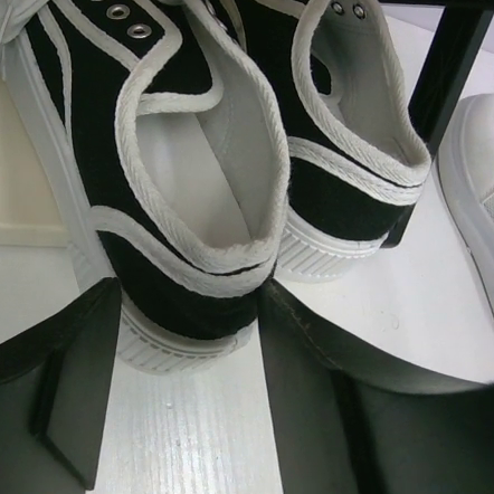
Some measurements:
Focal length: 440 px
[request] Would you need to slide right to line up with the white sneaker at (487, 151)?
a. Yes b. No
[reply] a. Yes
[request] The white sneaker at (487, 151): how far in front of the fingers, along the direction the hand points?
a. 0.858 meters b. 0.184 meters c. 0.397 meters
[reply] b. 0.184 meters
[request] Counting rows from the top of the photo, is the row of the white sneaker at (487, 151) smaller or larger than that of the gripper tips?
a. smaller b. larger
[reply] a. smaller
